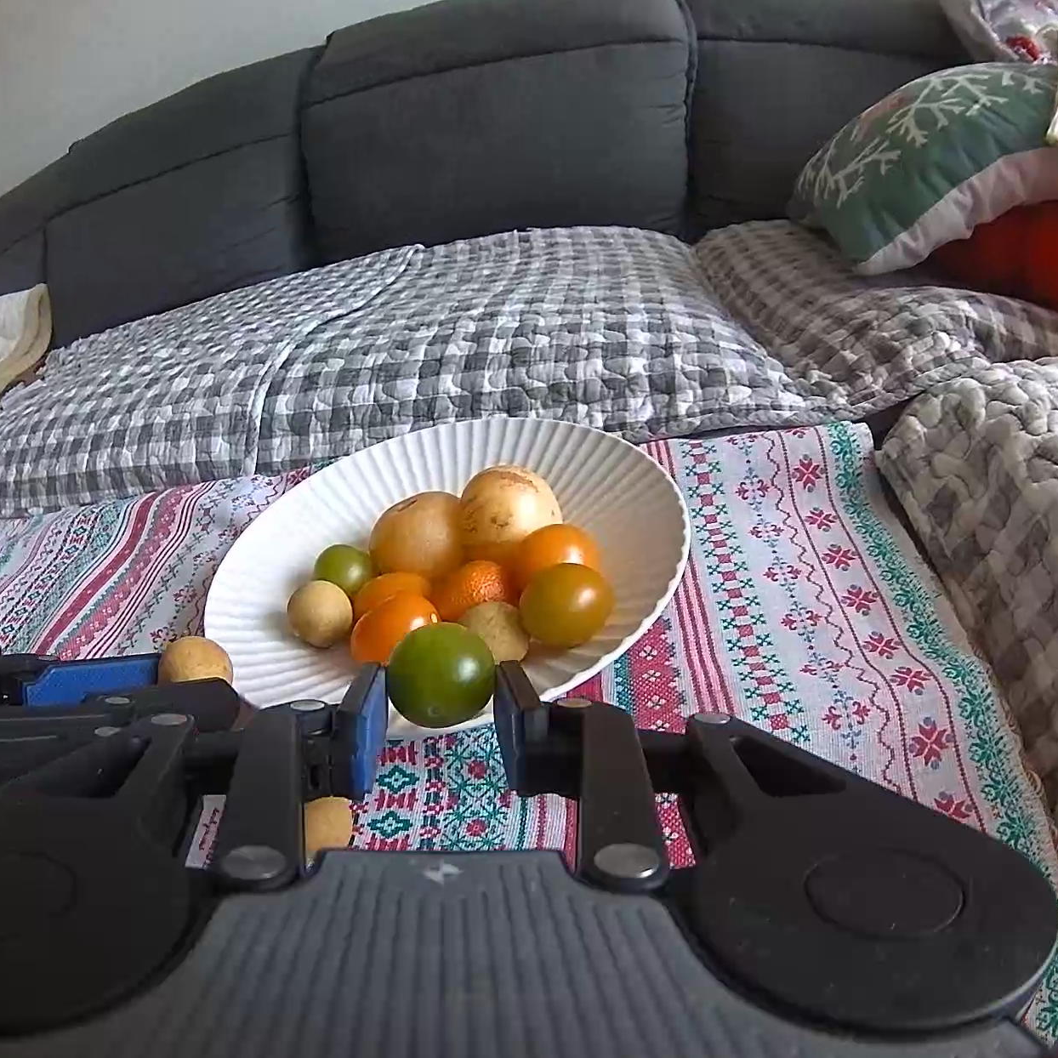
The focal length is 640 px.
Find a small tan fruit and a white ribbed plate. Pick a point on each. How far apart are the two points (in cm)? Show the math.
Small tan fruit: pixel (318, 606), depth ≈ 25.5 cm
White ribbed plate: pixel (611, 492), depth ≈ 28.6 cm
Gap in the image plane ≈ 13.8 cm
Depth gap = 28.6 - 25.5 = 3.1 cm
Straight-line distance = √(gap in the image plane² + depth gap²) = √(13.8² + 3.1²) = 14.1 cm
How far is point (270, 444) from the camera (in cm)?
43.8
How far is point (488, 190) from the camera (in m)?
0.75
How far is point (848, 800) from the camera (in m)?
0.06
